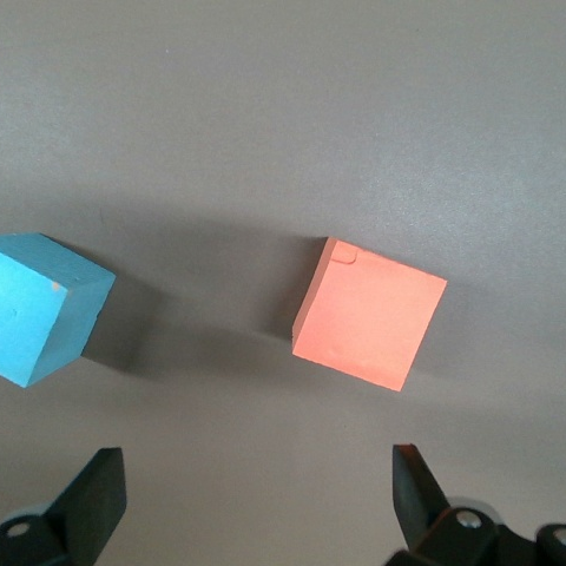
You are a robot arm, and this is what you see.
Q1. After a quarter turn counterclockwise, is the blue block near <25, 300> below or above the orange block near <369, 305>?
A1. Below

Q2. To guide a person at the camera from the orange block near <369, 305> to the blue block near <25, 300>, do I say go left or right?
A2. Left

